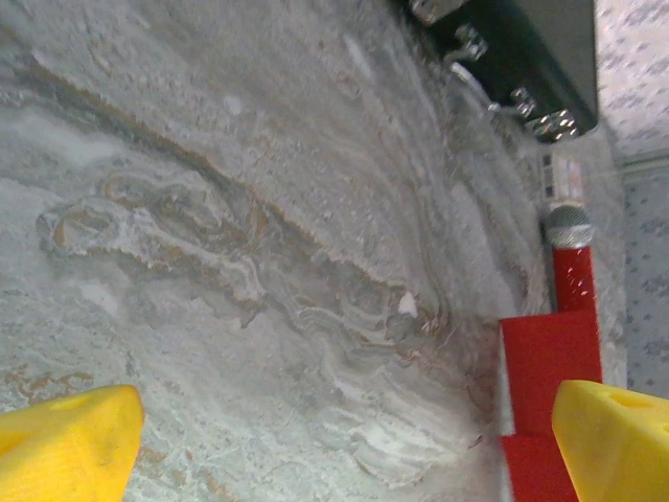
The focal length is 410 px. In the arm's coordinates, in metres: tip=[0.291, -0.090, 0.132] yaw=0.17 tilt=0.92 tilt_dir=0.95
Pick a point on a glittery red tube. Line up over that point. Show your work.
Glittery red tube: at (572, 264)
Spot straight below the gripper: (159, 360)
Error right in the image: about 0.433 m
Error up in the image: about 0.073 m
Image right, in the arm's axes = (cos(yaw), sin(yaw)) = (cos(0.17), sin(0.17)) = (0.986, 0.169)
Image up, in the arm's axes = (-sin(yaw), cos(yaw)) = (-0.169, 0.986)
Move = error right * image right + error up * image up = 0.433 * (0.986, 0.169) + 0.073 * (-0.169, 0.986) = (0.415, 0.145) m
New position = tip + move = (0.291, -0.090) + (0.415, 0.145) = (0.706, 0.055) m
Distance to move = sqrt(0.415^2 + 0.145^2) = 0.440 m
Lined up before moving (within 0.02 m)? 0.440 >= 0.02, so no
